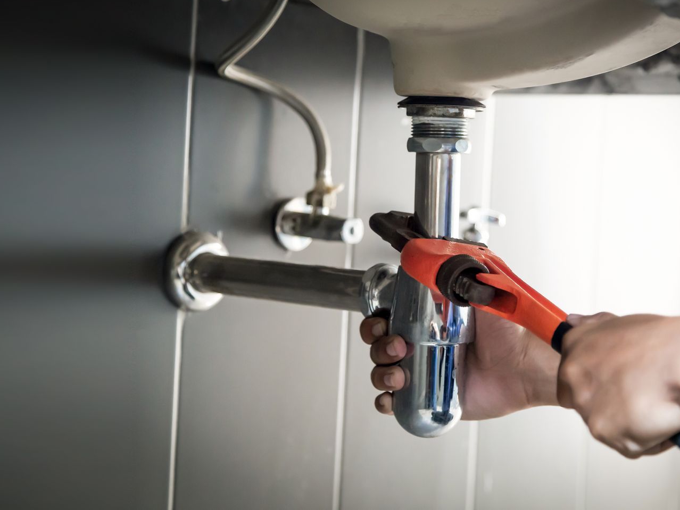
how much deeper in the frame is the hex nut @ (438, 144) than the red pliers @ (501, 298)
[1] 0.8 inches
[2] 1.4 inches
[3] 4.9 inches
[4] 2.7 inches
[3]
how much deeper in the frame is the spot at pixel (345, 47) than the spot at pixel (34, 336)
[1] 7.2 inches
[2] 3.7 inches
[1]
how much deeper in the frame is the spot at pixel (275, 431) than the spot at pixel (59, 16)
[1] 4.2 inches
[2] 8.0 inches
[2]
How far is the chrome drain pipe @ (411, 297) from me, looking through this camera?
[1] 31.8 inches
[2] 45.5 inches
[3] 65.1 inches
[1]
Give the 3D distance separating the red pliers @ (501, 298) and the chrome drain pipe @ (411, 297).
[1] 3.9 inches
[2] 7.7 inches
[1]
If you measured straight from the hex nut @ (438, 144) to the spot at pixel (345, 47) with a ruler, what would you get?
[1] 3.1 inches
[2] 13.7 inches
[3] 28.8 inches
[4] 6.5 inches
[2]
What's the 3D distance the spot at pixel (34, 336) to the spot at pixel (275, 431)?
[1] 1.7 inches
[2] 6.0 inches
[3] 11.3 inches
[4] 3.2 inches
[3]
